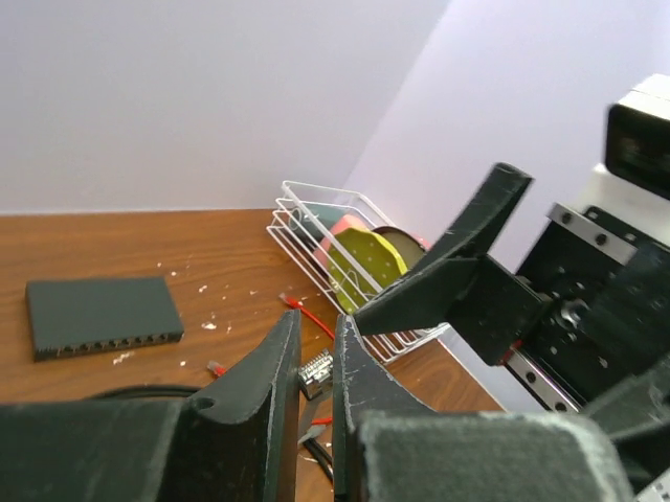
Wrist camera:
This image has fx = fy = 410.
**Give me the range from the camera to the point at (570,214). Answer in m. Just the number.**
0.207

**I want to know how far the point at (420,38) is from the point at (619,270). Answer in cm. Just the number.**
83.7

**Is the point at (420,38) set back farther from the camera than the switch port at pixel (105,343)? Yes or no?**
Yes

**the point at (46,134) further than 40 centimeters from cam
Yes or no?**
Yes

